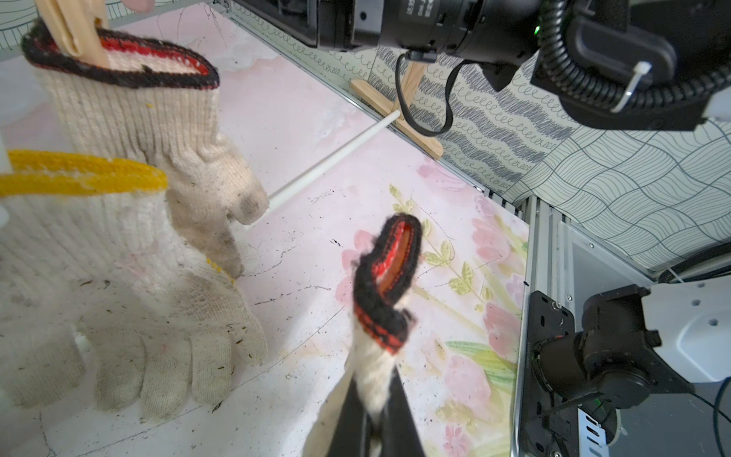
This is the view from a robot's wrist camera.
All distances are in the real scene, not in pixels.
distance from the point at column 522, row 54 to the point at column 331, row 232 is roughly 26.8 centimeters
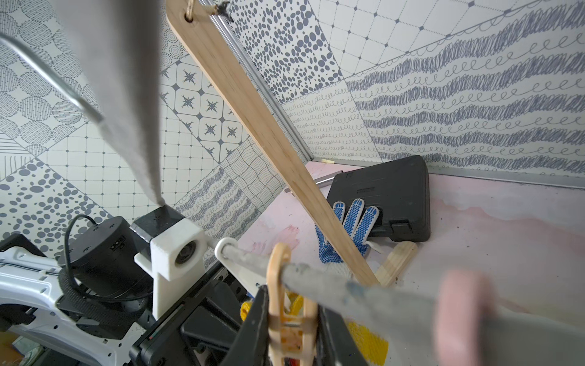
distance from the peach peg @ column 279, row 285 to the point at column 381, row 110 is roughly 54.3 centimeters
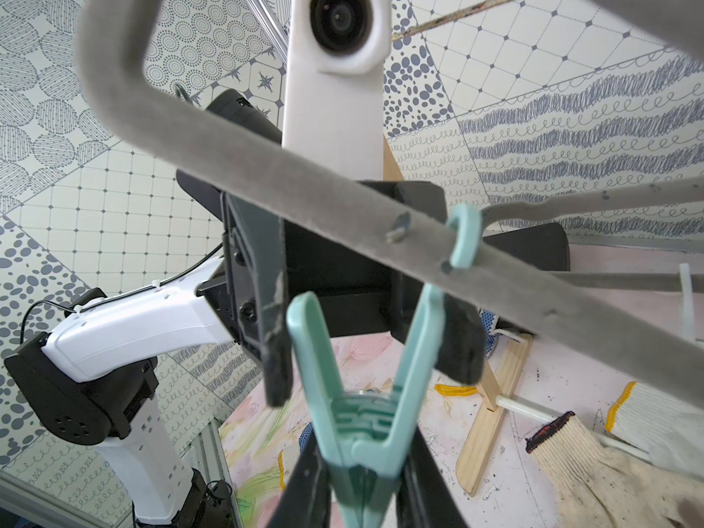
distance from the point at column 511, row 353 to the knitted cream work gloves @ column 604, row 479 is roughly 18.0 centimeters
